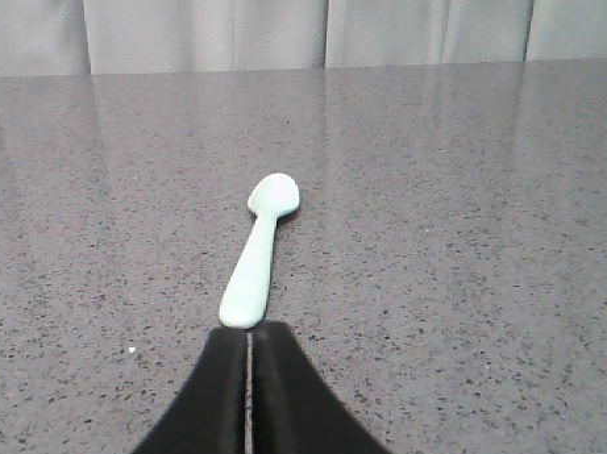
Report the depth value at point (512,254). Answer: That's 37.1 centimeters.
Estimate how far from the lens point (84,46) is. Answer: 72.5 centimeters from the camera.
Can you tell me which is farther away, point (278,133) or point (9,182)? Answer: Probably point (278,133).
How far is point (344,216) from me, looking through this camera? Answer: Estimated at 41.2 centimeters.
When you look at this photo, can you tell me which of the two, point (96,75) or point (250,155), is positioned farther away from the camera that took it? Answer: Point (96,75), it's more distant.
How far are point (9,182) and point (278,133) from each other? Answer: My estimate is 21.7 centimeters.
